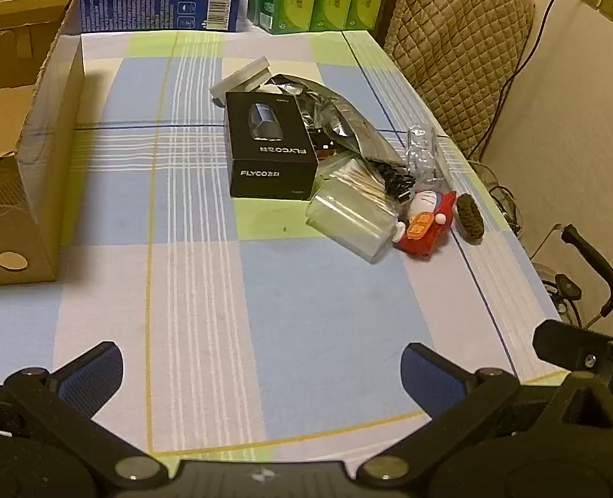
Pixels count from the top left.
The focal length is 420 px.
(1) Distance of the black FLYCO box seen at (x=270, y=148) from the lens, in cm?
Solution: 38.4
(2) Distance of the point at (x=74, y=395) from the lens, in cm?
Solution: 9.4
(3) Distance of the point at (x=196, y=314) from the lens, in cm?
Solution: 30.9
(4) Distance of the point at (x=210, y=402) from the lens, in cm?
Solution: 26.9
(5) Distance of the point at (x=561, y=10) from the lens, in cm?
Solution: 76.3
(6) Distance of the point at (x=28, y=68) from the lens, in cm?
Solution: 42.6
